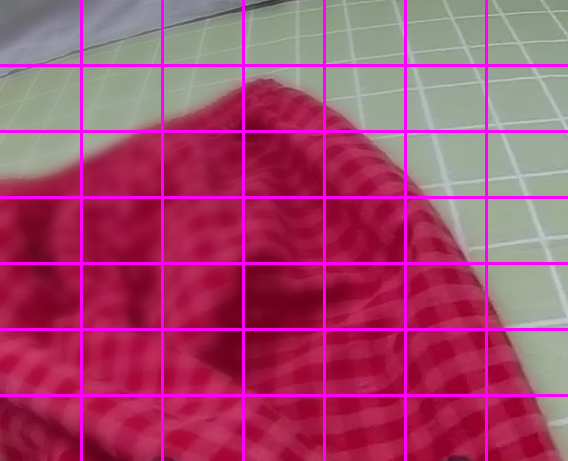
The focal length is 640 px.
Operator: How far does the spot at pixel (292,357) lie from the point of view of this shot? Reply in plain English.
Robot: Relative to the camera, the spot at pixel (292,357) sits at a depth of 26.0 cm.
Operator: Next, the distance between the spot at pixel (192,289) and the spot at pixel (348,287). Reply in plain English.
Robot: The direct distance between the spot at pixel (192,289) and the spot at pixel (348,287) works out to 6.6 cm.
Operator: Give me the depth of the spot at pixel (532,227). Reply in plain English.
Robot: The spot at pixel (532,227) has a depth from the camera of 29.5 cm.
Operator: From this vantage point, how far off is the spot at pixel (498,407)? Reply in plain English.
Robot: The distance from the camera to the spot at pixel (498,407) is 20.8 cm.
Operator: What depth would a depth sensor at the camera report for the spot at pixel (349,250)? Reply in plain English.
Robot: In camera coordinates, the spot at pixel (349,250) has a depth of 28.3 cm.
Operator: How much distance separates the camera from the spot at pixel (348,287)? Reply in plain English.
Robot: Along the camera's viewing axis, the spot at pixel (348,287) is 27.2 cm out.
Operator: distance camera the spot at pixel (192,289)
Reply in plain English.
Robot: Looking through the camera, the spot at pixel (192,289) is about 25.8 cm away.
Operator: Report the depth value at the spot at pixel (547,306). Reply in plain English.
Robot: The distance between the lens and the spot at pixel (547,306) is 26.0 cm.
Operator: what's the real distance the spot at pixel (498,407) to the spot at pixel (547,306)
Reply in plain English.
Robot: As the crow flies, the spot at pixel (498,407) to the spot at pixel (547,306) is 7.1 cm.
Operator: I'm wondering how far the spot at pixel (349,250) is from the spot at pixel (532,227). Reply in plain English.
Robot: The vector from the spot at pixel (532,227) to the spot at pixel (349,250) has a length of 9.1 cm.
